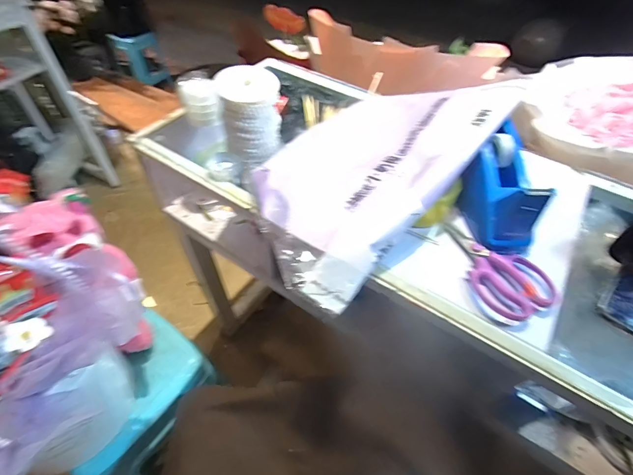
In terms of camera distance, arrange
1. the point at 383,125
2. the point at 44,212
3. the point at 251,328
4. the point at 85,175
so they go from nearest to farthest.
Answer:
the point at 44,212, the point at 383,125, the point at 251,328, the point at 85,175

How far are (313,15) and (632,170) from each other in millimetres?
805

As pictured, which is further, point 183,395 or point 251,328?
point 251,328

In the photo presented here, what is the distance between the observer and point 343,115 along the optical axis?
65.0 cm

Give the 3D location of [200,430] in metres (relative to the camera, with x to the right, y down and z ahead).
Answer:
(-0.166, 0.277, 0.500)

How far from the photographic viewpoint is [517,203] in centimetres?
42.7

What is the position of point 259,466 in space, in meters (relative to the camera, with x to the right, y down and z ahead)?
(-0.082, 0.329, 0.500)

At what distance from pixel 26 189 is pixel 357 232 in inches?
19.48

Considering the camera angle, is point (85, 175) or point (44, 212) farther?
point (85, 175)

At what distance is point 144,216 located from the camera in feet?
5.307

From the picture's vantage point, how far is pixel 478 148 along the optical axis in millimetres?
475

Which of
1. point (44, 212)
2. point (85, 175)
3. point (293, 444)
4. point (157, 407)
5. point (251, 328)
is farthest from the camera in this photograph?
point (85, 175)

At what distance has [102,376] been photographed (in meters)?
0.597

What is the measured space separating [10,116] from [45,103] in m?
0.238

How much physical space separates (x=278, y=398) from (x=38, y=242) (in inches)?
15.45

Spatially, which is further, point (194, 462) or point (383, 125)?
point (383, 125)

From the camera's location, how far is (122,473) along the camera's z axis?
623 millimetres

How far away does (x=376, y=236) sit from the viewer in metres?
0.435

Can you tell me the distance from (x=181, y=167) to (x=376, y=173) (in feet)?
1.041

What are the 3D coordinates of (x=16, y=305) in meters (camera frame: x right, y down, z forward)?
(-0.344, 0.078, 0.400)

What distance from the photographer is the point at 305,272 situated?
0.435m

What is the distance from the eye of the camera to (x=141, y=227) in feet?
5.279

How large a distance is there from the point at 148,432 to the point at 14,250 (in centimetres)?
41.0
